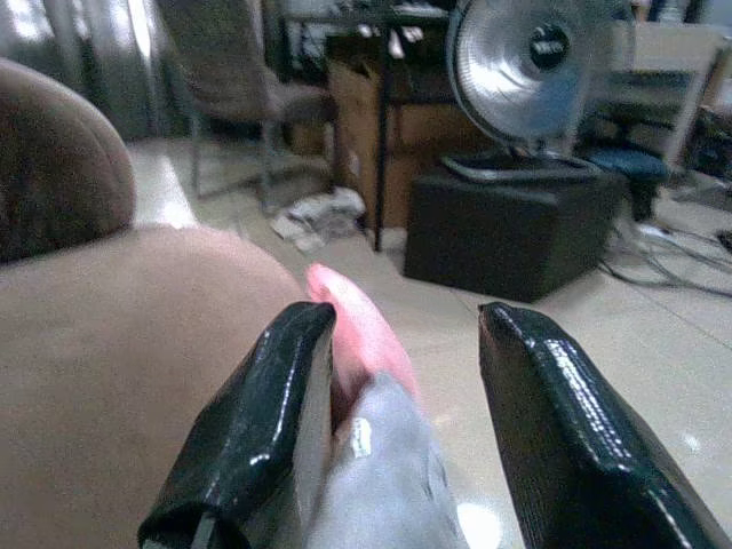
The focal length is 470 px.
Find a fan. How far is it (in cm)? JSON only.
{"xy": [527, 60], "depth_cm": 103.1}
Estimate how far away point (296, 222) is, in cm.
145.9
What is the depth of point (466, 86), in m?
1.050
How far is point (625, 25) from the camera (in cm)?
103.3
